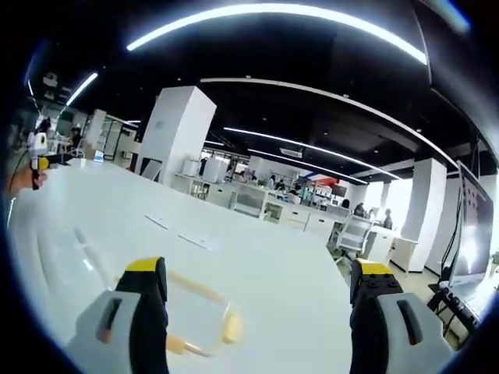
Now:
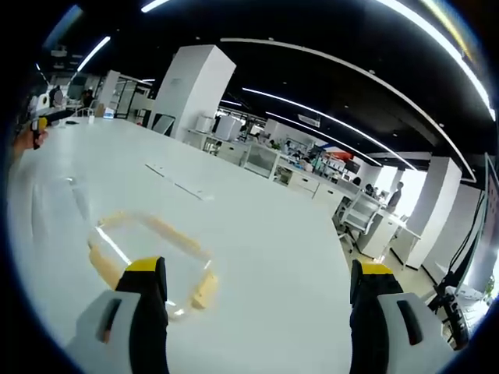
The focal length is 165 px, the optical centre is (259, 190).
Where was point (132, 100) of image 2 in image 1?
[118, 142]
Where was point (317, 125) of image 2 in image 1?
[300, 156]
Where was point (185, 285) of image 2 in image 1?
[213, 326]
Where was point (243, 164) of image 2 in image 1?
[233, 205]
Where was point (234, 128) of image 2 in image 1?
[220, 170]
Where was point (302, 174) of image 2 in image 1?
[291, 208]
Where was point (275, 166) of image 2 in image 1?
[264, 203]
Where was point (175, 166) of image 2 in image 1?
[174, 216]
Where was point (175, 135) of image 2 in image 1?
[163, 180]
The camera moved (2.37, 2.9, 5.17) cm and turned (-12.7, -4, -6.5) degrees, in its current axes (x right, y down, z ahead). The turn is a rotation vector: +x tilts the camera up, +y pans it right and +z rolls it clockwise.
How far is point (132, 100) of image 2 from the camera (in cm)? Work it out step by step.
Same point in image 1: (118, 142)
Lens distortion: too large to triangulate
Depth by eye: about 455.3 cm
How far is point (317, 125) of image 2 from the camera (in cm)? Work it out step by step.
Same point in image 1: (300, 156)
Lens distortion: too large to triangulate
Depth by eye: about 538.0 cm
